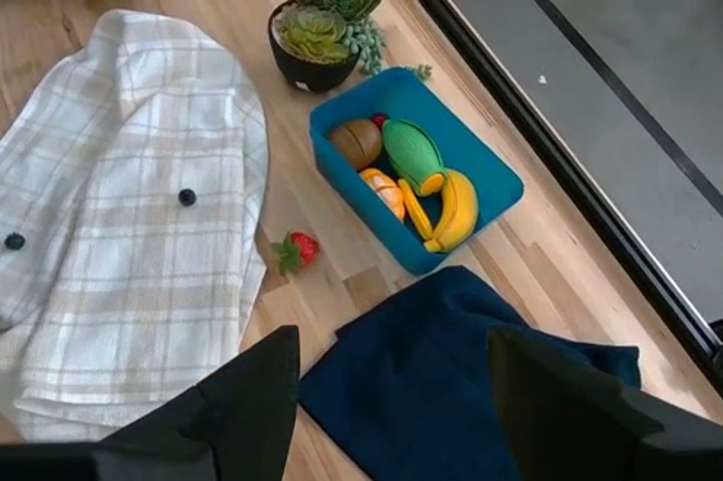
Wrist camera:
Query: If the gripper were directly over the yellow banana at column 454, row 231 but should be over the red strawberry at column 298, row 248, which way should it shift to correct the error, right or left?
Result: Left.
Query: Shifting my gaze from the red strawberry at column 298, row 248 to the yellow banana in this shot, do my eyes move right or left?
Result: Right.
